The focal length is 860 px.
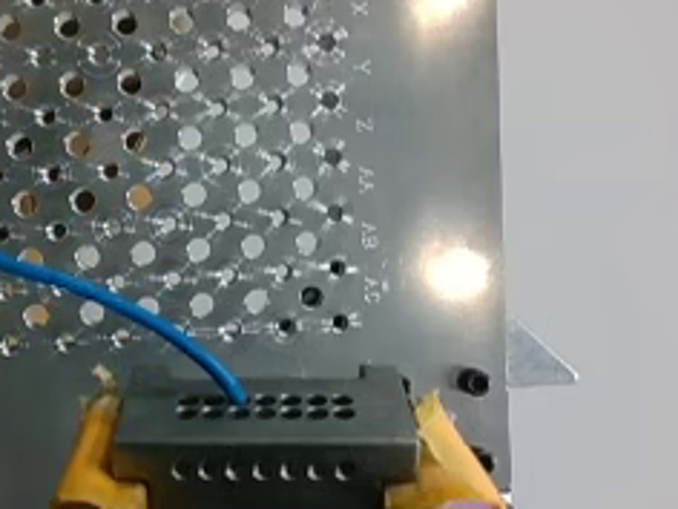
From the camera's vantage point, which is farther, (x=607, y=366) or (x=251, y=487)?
(x=607, y=366)

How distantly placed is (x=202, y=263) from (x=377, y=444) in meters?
0.204

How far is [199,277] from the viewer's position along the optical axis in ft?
1.016

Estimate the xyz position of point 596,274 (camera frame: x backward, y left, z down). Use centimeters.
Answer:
(-36.0, -10.2, 0.9)

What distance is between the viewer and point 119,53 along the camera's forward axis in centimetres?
30.2

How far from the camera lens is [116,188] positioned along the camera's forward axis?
11.96 inches

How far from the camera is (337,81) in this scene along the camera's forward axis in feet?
1.038

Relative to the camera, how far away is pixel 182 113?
0.307m

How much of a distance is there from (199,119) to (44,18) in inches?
2.49

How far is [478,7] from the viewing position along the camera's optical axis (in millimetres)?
324

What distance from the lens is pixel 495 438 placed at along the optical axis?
1.085 feet

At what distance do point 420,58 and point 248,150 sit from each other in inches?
2.77

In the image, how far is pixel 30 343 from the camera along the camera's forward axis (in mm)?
300

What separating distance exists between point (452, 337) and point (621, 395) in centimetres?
8.7

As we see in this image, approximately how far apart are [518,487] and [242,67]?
20.0cm

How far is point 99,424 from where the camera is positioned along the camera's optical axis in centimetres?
12.2

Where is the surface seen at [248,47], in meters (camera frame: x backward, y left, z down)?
(-0.310, 0.032, -0.073)

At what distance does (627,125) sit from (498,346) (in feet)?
0.344

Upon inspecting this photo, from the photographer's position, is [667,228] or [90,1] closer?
[90,1]

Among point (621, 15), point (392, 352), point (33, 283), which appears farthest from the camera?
point (621, 15)

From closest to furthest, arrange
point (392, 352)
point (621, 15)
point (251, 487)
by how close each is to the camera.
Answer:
point (251, 487) < point (392, 352) < point (621, 15)

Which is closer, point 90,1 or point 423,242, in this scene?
point 90,1

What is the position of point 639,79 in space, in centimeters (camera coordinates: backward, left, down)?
(-36.0, -11.7, -6.8)
